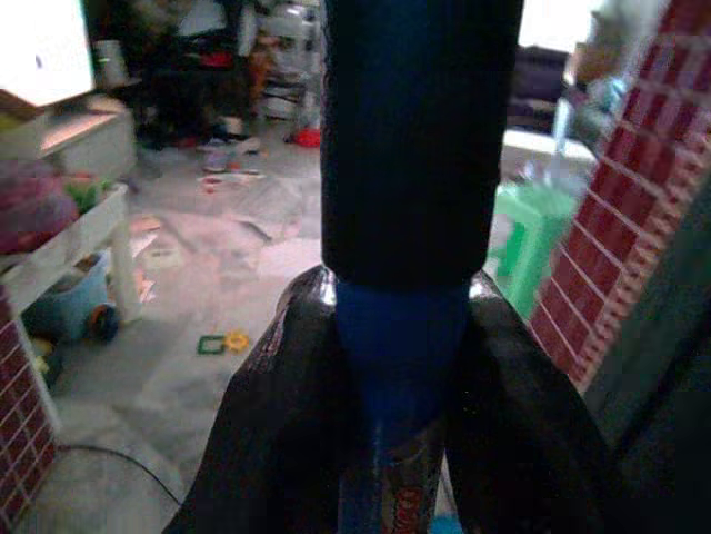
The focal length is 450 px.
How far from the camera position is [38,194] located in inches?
35.27

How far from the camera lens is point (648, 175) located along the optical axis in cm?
54.7

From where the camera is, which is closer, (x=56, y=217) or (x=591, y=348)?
(x=591, y=348)

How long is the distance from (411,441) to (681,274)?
0.57 metres

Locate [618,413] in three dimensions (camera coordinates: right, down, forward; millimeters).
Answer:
(376, 215, 647)

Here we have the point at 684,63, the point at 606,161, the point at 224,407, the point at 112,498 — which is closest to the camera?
the point at 224,407

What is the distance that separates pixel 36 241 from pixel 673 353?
1.09m

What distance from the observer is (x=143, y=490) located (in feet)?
3.02

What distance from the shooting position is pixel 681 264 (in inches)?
20.14

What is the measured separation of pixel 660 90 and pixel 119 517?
3.687 feet

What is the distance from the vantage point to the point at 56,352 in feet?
3.61

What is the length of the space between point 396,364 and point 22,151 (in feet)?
4.14

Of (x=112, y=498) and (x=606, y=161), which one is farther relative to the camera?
(x=112, y=498)

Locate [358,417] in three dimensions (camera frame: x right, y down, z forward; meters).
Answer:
(0.000, 0.025, 0.074)

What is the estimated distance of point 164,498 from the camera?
91.1cm

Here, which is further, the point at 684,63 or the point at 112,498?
the point at 112,498

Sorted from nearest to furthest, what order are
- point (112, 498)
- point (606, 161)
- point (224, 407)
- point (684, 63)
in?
point (224, 407) → point (684, 63) → point (606, 161) → point (112, 498)

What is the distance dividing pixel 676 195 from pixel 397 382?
0.56m

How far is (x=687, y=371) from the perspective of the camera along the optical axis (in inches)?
23.28

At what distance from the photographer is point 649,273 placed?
1.734 ft

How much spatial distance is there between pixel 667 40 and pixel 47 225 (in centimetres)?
107.4

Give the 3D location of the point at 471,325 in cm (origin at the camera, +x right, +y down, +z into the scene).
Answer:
(1.9, 1.0, 7.2)

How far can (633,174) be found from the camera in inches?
22.51
